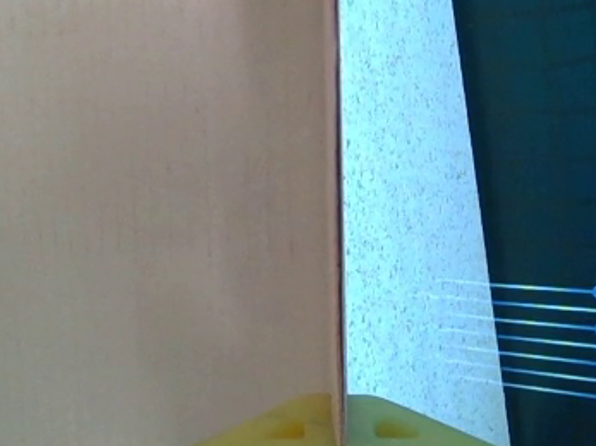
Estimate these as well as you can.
In this photo, of the spot at [152, 304] and the spot at [466, 102], the more distant one is the spot at [466, 102].
The spot at [38, 122] and the spot at [224, 74] are 1.7 in apart.
Relative to the camera, the spot at [224, 74] sits at a depth of 4.6 in.
The spot at [38, 122] sits 5.4 in from the camera.
In camera coordinates, the spot at [102, 254] has a depth of 5.3 in.
